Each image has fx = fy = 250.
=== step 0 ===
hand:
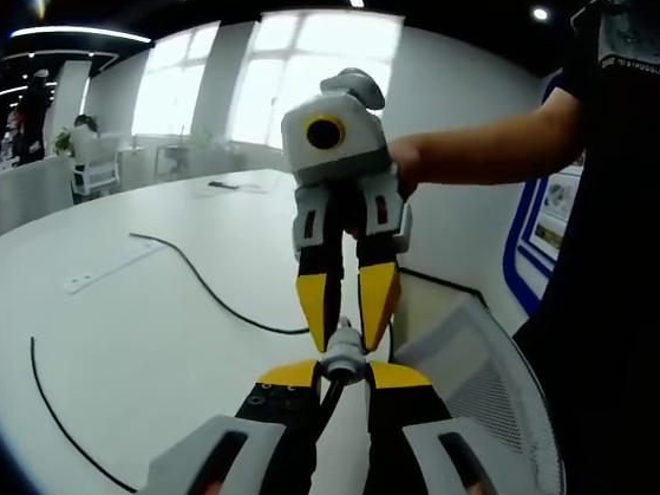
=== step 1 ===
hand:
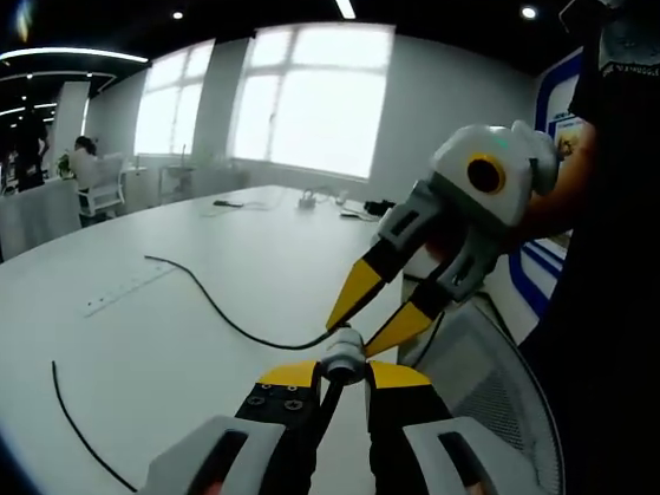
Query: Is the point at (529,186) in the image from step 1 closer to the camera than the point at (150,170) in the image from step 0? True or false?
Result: True.
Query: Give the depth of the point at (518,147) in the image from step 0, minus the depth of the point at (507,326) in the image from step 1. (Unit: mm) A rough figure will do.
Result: -1574 millimetres.
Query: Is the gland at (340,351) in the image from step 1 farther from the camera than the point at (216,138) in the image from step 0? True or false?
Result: False.
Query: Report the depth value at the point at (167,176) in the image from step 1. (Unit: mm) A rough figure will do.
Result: 2838 millimetres.
